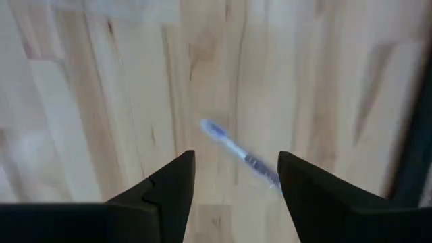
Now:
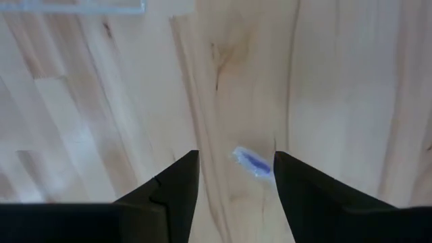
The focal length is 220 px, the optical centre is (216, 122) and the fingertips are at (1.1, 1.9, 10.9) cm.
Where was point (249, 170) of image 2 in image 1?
[210, 134]
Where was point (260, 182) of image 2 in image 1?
[217, 144]
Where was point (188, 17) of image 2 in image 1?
[174, 25]
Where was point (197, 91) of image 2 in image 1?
[176, 79]
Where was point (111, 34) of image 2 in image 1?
[113, 31]
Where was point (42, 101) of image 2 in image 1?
[34, 80]
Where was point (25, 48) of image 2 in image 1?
[26, 33]
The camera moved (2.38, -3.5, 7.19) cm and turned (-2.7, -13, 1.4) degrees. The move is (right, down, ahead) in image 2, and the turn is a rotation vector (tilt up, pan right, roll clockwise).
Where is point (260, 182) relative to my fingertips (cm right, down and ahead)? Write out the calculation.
Match in image 1: (217, 144)
Lens distortion: small
Without the rotation = (217, 144) rotated by (2.7, 13, -1.4) degrees = (268, 133)
Shift in y = 133 - 182 = -49 px
Pixels from centre = 133 - 122 = 11 px
Depth = (focal length · move down - pixels from centre · move ahead) / shift = (220 · (-3.5) - 11 · 7.19) / (-49) = (-770 - 79.09) / (-49) = -849.09 / (-49) = 17.3 cm
Right of the camera = (x - centre x) · depth / focal length = (260 - 216) · 17.3 / 220 = 3.5 cm
Down from the camera = (y - centre y) · depth / focal length = (182 - 122) · 17.3 / 220 = 4.7 cm
From the fingertips = (right, down, depth) - fingertips = (3.5, 4.7, 17.3) - (1.1, 1.9, 10.9) = (2.4, 2.8, 6.4) cm
Between the fingers? no
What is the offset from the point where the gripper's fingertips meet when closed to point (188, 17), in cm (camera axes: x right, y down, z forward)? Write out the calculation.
Match in image 1: (174, 25)
Lens distortion: small
Without the rotation = (174, 25) rotated by (2.7, 13, -1.4) degrees = (222, 15)
Shift in x = 222 - 188 = 34 px
Pixels from centre = 222 - 216 = 6 px
Depth = (focal length · move right - pixels from centre · move ahead) / shift = (220 · 2.38 - 6 · 7.19) / 34 = (523.6 - 43.14) / 34 = 480.46 / 34 = 14.1 cm
Right of the camera = (x - centre x) · depth / focal length = (188 - 216) · 14.1 / 220 = -1.8 cm
Down from the camera = (y - centre y) · depth / focal length = (17 - 122) · 14.1 / 220 = -6.7 cm
From the fingertips = (right, down, depth) - fingertips = (-1.8, -6.7, 14.1) - (1.1, 1.9, 10.9) = (-2.9, -8.6, 3.2) cm
Between the fingers? no
